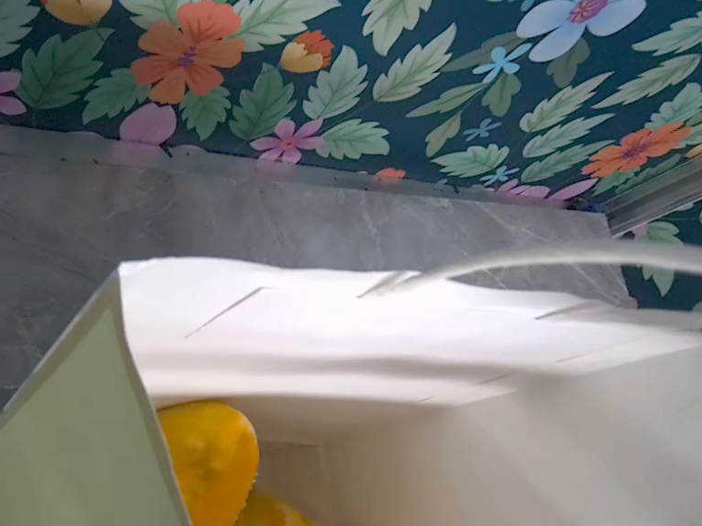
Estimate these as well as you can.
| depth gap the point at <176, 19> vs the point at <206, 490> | 138 mm |
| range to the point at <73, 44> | 365 mm |
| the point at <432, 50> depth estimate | 491 mm |
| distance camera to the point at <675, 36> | 573 mm |
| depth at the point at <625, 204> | 848 mm |
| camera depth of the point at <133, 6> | 361 mm |
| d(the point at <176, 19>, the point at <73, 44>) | 64 mm |
